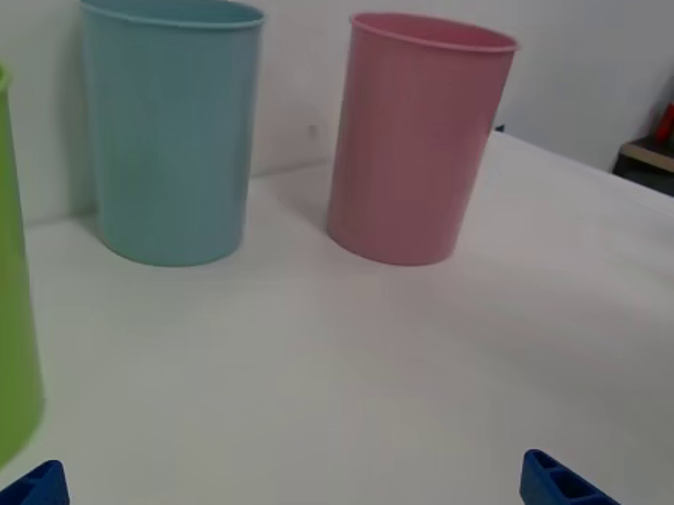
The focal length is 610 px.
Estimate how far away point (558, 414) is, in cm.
47.4
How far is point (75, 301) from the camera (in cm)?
53.7
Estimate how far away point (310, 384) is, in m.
0.474
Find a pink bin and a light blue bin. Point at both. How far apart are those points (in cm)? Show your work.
Pink bin: pixel (417, 118), depth: about 56.5 cm
Light blue bin: pixel (171, 104), depth: about 50.8 cm
Offset across the image: about 21.7 cm
Depth offset = 56.5 - 50.8 = 5.7 cm
Straight-line distance = sqrt(offset across the image^2 + depth offset^2) = sqrt(21.7^2 + 5.7^2) = 22.4 cm
